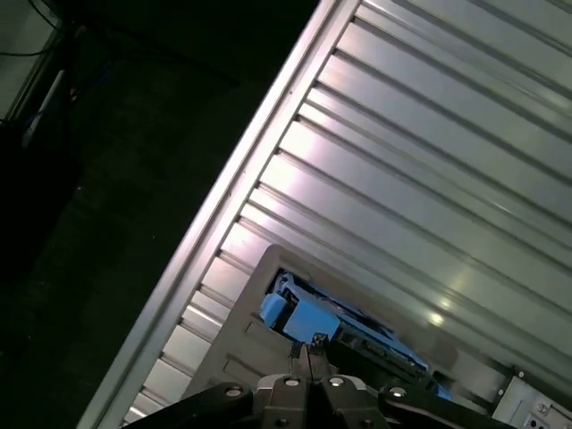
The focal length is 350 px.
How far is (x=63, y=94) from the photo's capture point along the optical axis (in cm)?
104.3

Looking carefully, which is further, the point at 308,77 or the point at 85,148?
the point at 85,148

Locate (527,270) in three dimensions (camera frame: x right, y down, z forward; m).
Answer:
(0.245, 0.053, 0.354)

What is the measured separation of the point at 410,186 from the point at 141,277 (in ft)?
3.42

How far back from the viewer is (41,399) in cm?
116.8

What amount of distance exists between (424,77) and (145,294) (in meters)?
1.09

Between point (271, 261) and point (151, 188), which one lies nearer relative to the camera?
point (271, 261)

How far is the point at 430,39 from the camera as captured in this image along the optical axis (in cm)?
36.1

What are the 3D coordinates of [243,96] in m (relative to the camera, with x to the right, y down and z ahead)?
(-0.143, -0.411, 1.185)

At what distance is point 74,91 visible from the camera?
1144 mm

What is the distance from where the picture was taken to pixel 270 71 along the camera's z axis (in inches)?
46.69

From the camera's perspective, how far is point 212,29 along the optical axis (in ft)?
3.94

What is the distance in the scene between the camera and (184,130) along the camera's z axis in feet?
3.89

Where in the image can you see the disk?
(299, 314)

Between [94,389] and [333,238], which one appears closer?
[333,238]

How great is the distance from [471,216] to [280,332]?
0.838ft

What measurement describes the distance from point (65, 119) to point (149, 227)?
430 mm

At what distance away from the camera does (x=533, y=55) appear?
35.8 cm
